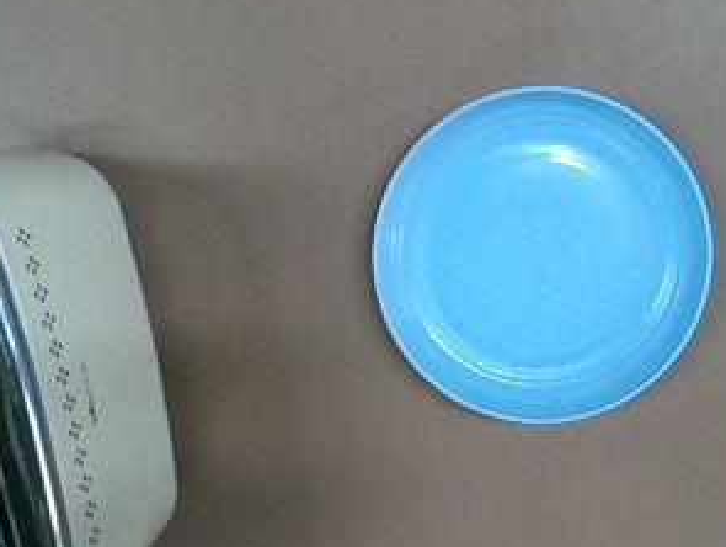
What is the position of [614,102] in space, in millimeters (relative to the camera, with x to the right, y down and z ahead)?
(144, -98, 537)

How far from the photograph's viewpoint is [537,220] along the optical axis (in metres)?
0.56

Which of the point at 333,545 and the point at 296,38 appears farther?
the point at 333,545

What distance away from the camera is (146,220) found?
0.59m

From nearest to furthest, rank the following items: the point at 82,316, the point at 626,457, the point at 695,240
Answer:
the point at 82,316 < the point at 695,240 < the point at 626,457

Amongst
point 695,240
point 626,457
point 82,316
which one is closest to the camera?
point 82,316

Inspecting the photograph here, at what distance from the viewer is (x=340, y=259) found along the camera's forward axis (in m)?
0.59

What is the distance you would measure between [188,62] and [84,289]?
0.16 metres

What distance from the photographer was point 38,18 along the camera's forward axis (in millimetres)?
586

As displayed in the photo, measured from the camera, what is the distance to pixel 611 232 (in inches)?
22.06

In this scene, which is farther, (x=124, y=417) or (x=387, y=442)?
(x=387, y=442)

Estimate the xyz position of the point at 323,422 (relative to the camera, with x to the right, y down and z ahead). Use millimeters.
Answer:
(-24, 94, 602)

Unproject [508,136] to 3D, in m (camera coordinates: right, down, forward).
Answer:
(0.086, -0.080, 0.557)

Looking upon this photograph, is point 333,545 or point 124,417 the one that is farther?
point 333,545

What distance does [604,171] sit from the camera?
556 millimetres

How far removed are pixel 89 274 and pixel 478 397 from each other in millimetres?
233

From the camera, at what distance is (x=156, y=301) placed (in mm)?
601

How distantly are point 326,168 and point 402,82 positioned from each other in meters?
0.07

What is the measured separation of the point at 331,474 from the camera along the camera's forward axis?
606 millimetres

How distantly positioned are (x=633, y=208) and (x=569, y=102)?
0.242 ft

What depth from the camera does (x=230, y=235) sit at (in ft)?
1.94

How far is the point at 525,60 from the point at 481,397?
0.20 m

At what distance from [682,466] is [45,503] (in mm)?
374
